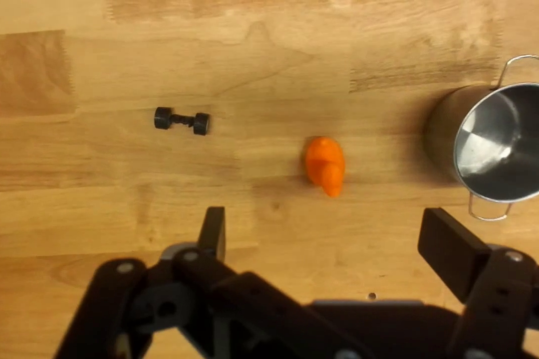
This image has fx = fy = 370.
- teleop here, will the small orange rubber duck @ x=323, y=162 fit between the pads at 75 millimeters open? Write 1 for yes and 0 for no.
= 1
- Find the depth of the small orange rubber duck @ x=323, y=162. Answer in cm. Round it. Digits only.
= 33
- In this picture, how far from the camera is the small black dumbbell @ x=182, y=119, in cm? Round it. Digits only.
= 35
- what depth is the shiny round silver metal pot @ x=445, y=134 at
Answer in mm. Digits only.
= 315
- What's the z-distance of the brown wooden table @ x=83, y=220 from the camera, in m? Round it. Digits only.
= 0.40
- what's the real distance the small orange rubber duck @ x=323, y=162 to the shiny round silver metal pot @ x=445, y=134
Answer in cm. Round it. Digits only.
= 11
